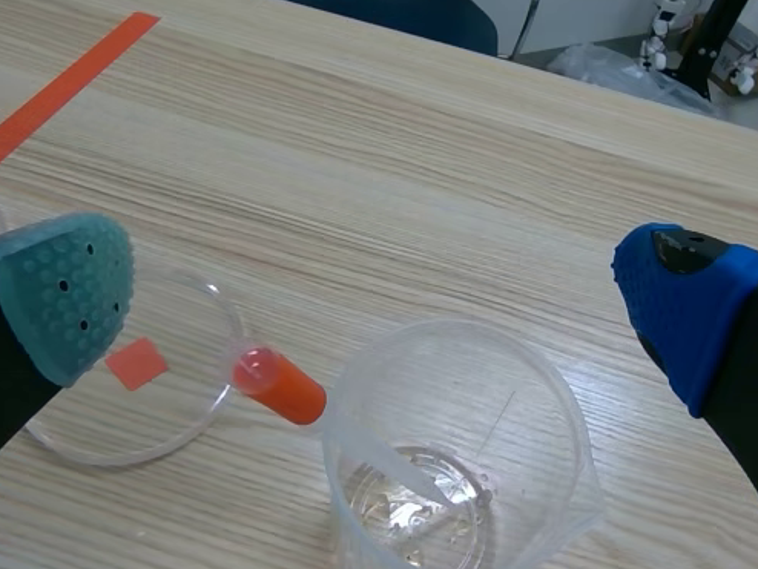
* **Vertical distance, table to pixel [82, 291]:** 6.7 in
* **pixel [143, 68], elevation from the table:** 0.0 in
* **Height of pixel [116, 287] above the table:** 6.4 in
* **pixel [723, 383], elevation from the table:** 7.0 in
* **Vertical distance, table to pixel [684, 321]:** 7.0 in
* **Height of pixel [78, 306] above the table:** 6.6 in
